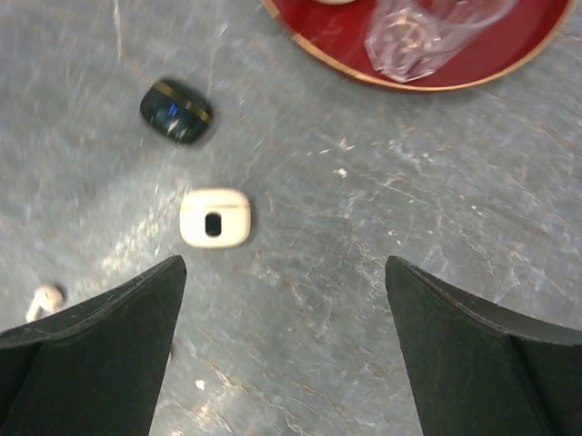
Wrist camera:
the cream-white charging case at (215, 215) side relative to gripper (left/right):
left
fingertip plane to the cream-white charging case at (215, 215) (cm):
9
